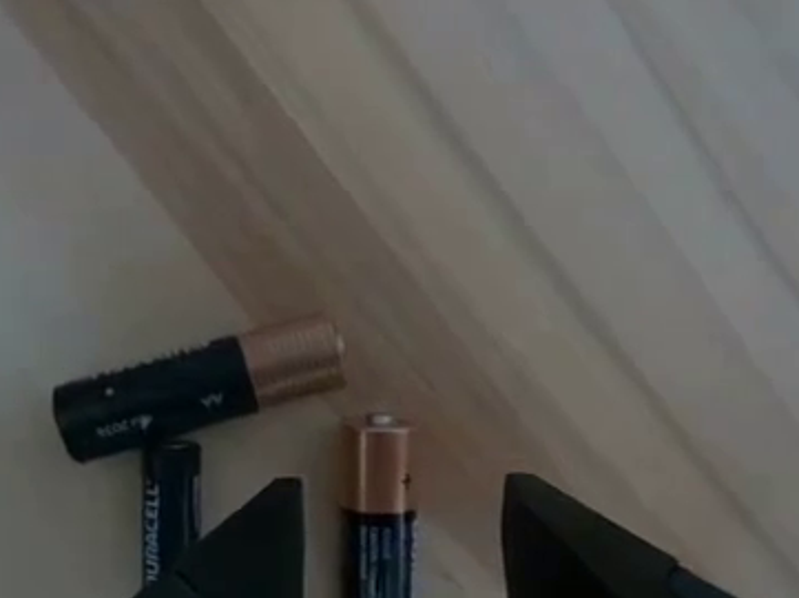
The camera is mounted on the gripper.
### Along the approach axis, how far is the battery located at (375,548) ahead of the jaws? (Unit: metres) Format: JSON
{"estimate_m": 0.011}

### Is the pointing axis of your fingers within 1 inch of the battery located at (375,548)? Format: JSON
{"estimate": true}

